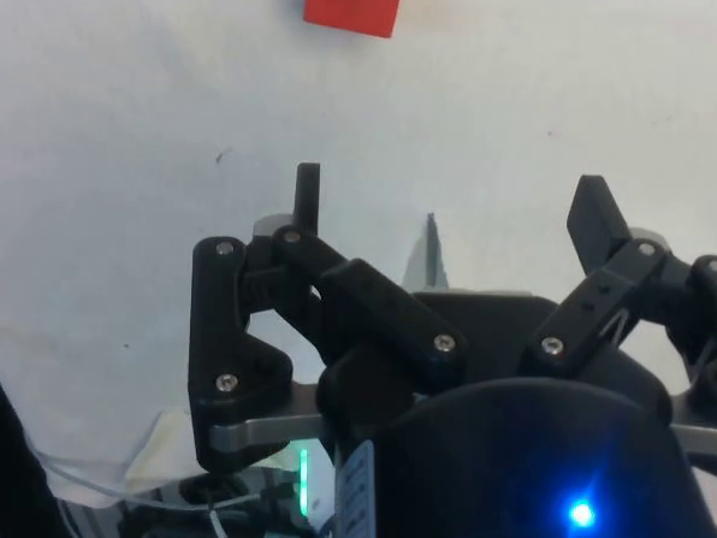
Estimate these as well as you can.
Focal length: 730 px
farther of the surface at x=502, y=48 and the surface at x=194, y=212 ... The surface at x=194, y=212.
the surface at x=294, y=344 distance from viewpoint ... 62.5 centimetres.
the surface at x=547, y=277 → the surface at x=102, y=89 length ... 35.2 centimetres.
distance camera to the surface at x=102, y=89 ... 48.1 centimetres.
